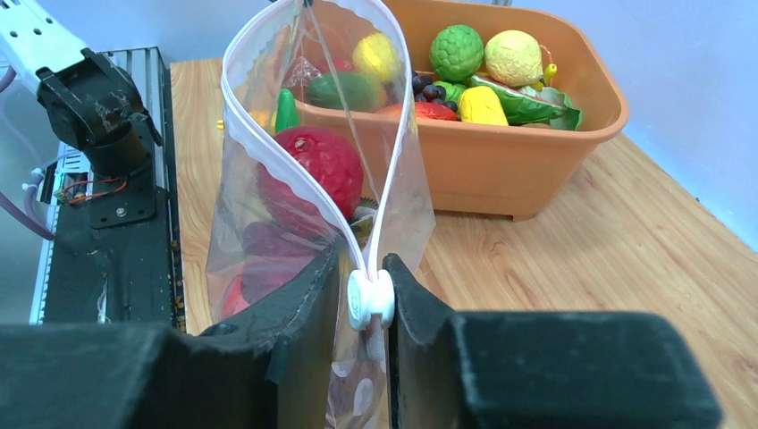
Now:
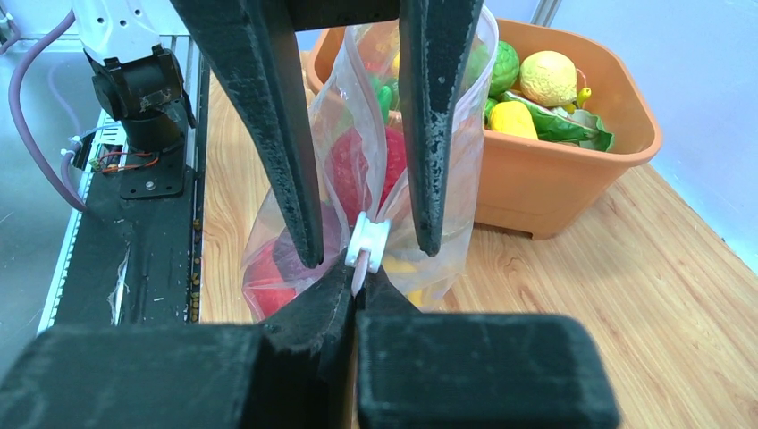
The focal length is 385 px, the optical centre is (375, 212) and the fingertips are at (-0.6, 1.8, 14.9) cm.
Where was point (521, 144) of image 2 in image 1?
[490, 132]
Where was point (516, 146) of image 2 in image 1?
[485, 134]
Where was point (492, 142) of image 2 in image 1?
[461, 133]
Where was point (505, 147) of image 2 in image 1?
[475, 137]
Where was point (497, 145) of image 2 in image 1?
[467, 135]
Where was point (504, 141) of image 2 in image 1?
[473, 131]
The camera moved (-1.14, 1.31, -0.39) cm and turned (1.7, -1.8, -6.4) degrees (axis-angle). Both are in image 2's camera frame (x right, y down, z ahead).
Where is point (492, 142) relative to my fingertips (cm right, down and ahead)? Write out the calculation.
In image 1: (461, 133)
Lens distortion: small
With the camera's turn undone = (461, 133) rotated by (-1.7, 1.8, 6.4) degrees = (481, 155)
Parallax in y = 155 − 142 = 13 px
Pixels from centre = 155 − 212 = -57 px
Depth = (focal length × move down − pixels from centre × move ahead) ÷ parallax = (385 × 1.31 − (-57) × (-0.39)) ÷ 13 = (504.35 − 22.23) ÷ 13 = 482.12 ÷ 13 = 37.1 cm
Right of the camera = (x − centre x) × depth ÷ focal length = (492 − 375) × 37.1 ÷ 385 = 11.3 cm
Down from the camera = (y − centre y) × depth ÷ focal length = (142 − 212) × 37.1 ÷ 385 = -6.7 cm
Offset = (right, down, depth) − fingertips = (11.3, -6.7, 37.1) − (-0.6, 1.8, 14.9) = (11.9, -8.5, 22.2) cm
Would closing now pinch that exact spot? no
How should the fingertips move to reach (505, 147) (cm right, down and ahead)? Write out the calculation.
In image 1: (475, 137)
Lens distortion: small
With the camera's turn undone = (475, 137) rotated by (-1.7, 1.8, 6.4) degrees = (495, 160)
Parallax in y = 160 − 147 = 13 px
Pixels from centre = 160 − 212 = -52 px
Depth = (focal length × move down − pixels from centre × move ahead) ÷ parallax = (385 × 1.31 − (-52) × (-0.39)) ÷ 13 = (504.35 − 20.28) ÷ 13 = 484.07 ÷ 13 = 37.2 cm
Right of the camera = (x − centre x) × depth ÷ focal length = (505 − 375) × 37.2 ÷ 385 = 12.6 cm
Down from the camera = (y − centre y) × depth ÷ focal length = (147 − 212) × 37.2 ÷ 385 = -6.3 cm
Offset = (right, down, depth) − fingertips = (12.6, -6.3, 37.2) − (-0.6, 1.8, 14.9) = (13.2, -8.1, 22.3) cm
Would closing now pinch that exact spot? no
